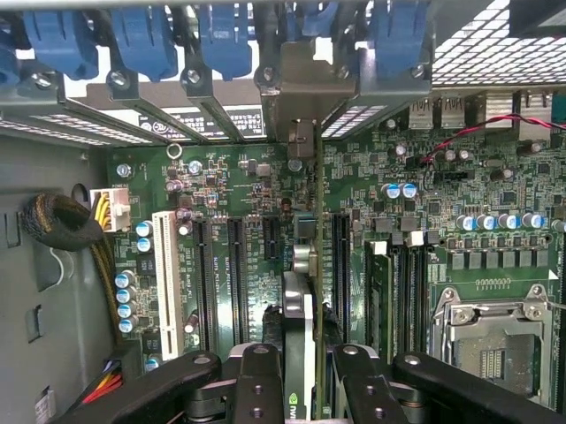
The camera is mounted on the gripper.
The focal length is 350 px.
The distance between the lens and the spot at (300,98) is 4.0 in.
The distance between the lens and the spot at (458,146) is 8.1 in.
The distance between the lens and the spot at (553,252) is 8.4 in.
